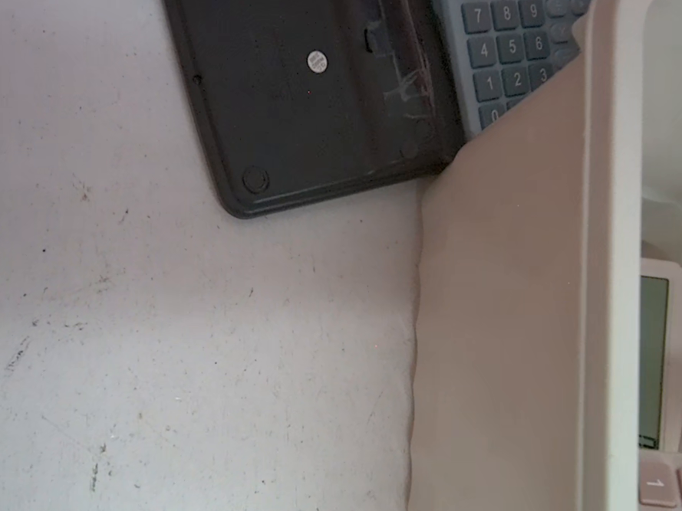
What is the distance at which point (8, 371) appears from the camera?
20.0cm

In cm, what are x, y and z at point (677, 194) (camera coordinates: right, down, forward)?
(19.9, -3.2, 30.6)

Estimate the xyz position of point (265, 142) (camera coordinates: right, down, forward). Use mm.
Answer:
(-34, -46, 242)

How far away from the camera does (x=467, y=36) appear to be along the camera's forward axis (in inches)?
11.79

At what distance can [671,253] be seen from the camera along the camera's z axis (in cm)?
32.1

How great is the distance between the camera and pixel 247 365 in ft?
0.777

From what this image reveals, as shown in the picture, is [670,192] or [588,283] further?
[670,192]

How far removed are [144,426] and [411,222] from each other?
0.165 metres

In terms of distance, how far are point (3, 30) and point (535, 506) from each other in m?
0.262

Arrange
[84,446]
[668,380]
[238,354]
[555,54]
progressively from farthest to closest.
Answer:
[555,54] > [668,380] > [238,354] > [84,446]

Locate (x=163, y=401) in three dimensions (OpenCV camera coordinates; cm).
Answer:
(-7.7, 6.0, 22.0)

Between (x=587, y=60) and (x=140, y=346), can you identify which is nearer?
(x=587, y=60)

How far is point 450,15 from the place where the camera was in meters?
0.295

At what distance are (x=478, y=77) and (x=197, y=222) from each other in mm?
173

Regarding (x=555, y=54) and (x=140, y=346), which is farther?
(x=555, y=54)

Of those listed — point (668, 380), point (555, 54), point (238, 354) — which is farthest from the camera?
point (555, 54)

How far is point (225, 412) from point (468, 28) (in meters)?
0.230

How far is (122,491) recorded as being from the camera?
20.7 cm

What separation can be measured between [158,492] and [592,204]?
196 millimetres

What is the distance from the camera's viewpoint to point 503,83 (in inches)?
12.11

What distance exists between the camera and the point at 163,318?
226 mm

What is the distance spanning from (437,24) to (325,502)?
25.0 centimetres

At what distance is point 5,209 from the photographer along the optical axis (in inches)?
8.30
